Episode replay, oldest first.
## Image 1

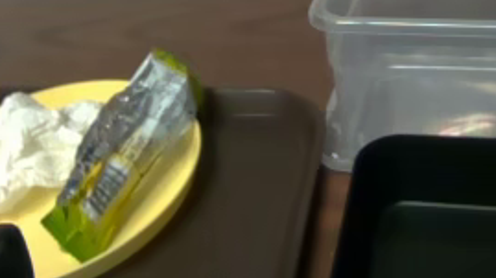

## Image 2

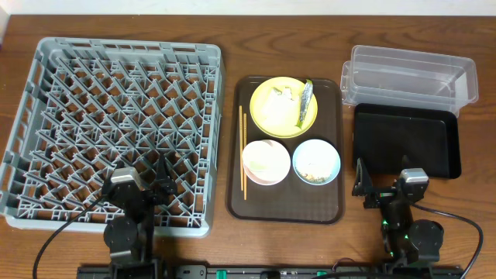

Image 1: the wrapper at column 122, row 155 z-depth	0.33 meters
